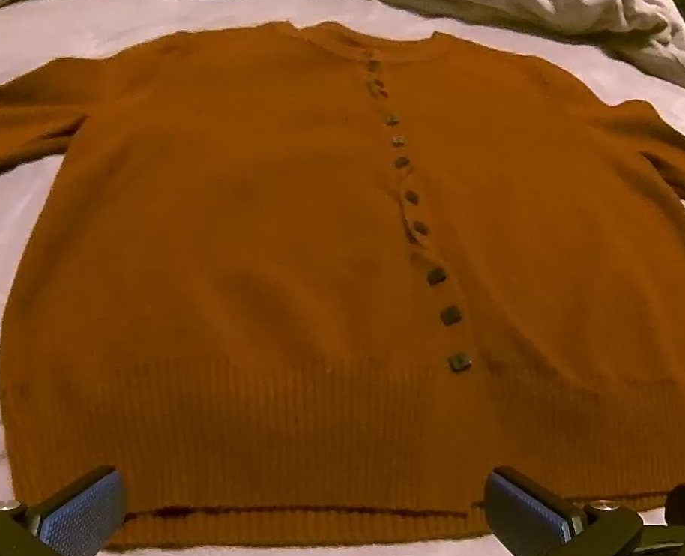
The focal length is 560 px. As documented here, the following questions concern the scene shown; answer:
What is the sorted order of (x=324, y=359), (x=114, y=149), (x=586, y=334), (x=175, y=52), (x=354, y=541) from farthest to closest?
(x=175, y=52)
(x=114, y=149)
(x=586, y=334)
(x=324, y=359)
(x=354, y=541)

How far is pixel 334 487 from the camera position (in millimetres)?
222

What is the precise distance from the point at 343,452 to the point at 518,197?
9.05 inches

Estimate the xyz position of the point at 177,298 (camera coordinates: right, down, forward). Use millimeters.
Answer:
(-81, 9, 270)

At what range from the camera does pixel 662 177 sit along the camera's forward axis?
433 millimetres

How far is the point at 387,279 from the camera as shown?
295 mm

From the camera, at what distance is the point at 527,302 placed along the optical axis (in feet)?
0.98

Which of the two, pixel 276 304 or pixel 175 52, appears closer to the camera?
pixel 276 304

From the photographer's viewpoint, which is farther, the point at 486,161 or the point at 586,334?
the point at 486,161

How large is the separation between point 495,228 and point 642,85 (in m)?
0.46

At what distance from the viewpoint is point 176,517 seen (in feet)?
0.68

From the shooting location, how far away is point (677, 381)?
278 mm

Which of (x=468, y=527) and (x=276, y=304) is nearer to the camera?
(x=468, y=527)

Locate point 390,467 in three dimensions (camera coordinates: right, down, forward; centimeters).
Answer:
(2.1, 8.0, 23.0)

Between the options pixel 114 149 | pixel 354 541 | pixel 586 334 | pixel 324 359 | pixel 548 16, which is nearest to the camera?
pixel 354 541

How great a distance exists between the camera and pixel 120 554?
19.6 cm

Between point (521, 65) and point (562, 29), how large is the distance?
20.1cm

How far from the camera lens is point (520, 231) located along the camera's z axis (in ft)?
1.13

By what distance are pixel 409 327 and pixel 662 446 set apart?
0.501 ft

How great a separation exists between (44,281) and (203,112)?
0.19 m

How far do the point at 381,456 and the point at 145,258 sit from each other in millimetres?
160

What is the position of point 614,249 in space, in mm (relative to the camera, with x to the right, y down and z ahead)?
(184, -22, 349)

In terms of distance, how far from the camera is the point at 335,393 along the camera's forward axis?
0.24 metres
